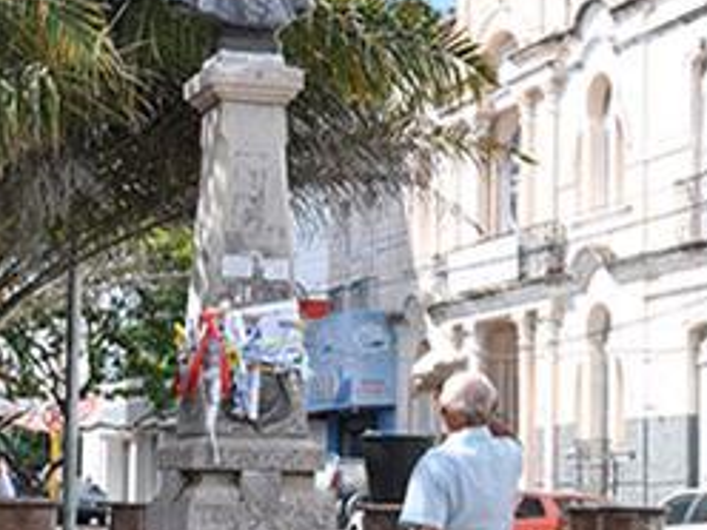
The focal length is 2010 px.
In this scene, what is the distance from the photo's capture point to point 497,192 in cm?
3741

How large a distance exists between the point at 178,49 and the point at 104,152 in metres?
1.63

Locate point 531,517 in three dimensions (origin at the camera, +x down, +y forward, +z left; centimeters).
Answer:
(348, 2792, -246)

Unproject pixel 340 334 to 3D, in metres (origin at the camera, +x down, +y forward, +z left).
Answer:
(1.47, 42.32, 0.27)

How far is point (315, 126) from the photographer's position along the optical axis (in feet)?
49.8

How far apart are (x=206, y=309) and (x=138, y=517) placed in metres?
3.36

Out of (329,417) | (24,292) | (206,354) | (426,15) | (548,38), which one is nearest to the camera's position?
(206,354)

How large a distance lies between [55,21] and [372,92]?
4.50 metres

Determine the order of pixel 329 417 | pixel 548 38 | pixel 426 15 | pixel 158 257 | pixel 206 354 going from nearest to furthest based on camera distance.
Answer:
pixel 206 354, pixel 426 15, pixel 158 257, pixel 548 38, pixel 329 417

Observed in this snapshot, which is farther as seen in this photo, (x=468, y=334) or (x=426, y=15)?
(x=468, y=334)

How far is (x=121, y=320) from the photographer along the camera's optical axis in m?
30.6

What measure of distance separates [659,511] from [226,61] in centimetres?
321

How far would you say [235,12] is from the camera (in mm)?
10379

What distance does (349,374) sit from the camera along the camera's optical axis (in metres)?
41.7

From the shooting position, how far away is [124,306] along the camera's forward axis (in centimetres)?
3055

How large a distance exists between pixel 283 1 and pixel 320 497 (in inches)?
102

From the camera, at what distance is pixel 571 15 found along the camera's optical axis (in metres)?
34.4

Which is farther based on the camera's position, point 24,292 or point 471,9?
point 471,9

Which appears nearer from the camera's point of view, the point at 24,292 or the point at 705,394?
the point at 24,292

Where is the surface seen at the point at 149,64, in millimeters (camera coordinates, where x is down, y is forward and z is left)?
(-1385, 13842, 1403)

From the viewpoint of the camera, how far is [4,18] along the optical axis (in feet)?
32.9

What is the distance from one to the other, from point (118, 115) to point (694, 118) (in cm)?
1818

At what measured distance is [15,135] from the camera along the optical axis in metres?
10.9
